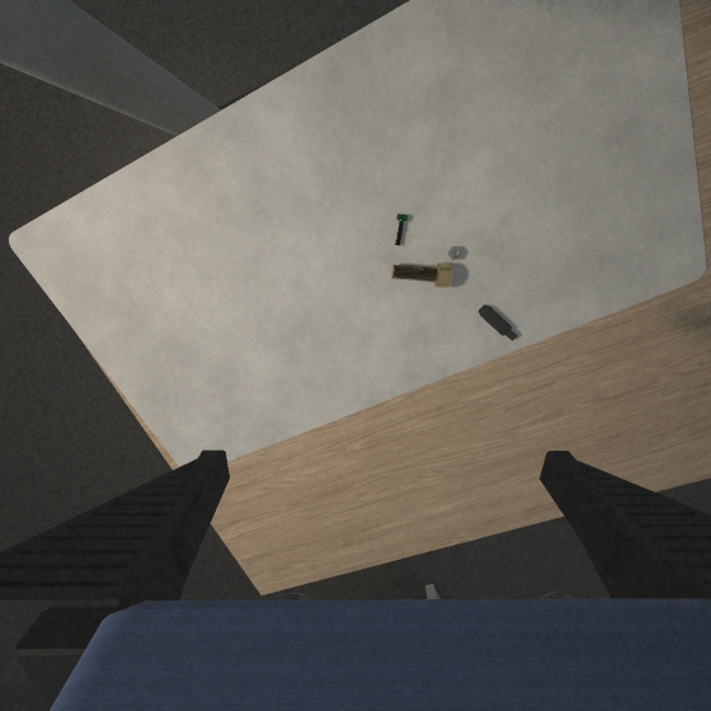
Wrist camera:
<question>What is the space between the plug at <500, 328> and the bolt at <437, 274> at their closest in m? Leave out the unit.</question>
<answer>0.048</answer>
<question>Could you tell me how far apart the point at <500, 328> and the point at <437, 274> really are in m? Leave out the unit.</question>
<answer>0.096</answer>
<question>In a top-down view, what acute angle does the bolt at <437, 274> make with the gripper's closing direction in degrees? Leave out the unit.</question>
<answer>4</answer>
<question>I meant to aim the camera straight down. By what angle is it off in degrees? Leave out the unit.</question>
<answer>22</answer>
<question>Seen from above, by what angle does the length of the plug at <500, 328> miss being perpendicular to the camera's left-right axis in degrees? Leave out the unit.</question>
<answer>53</answer>
